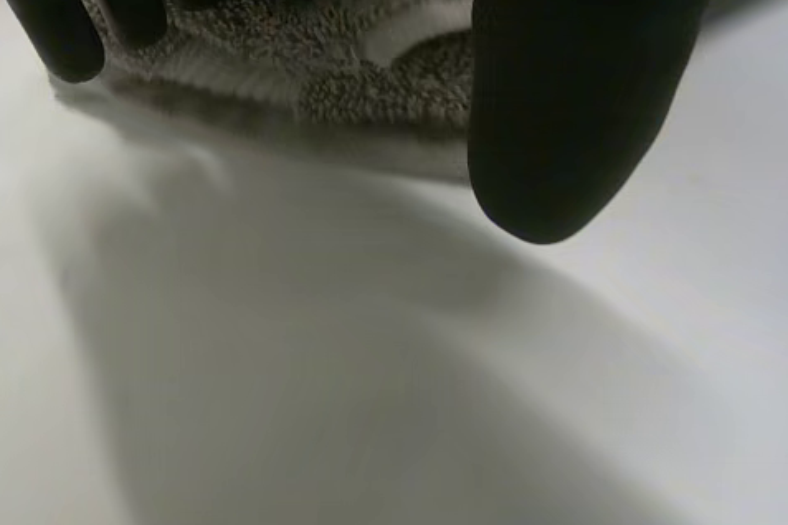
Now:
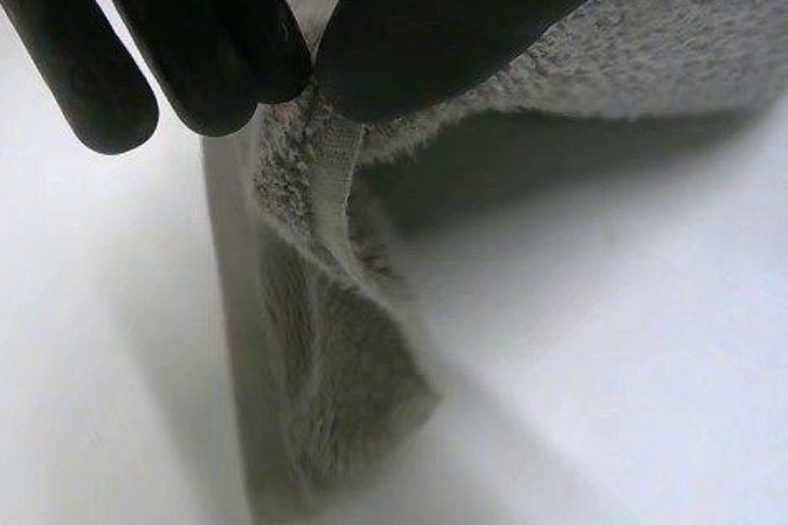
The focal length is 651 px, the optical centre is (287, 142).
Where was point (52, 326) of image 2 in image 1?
out of view
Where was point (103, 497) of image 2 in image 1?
out of view
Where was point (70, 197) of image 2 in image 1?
out of view
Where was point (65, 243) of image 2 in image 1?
out of view
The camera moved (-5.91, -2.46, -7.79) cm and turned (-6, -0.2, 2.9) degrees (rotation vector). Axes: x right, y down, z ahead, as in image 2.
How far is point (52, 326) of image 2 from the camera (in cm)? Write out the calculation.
Match in image 1: out of view, so can't triangulate
Depth ≈ 39.0 cm
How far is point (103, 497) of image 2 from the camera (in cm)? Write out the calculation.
Match in image 1: out of view, so can't triangulate
Depth ≈ 31.9 cm
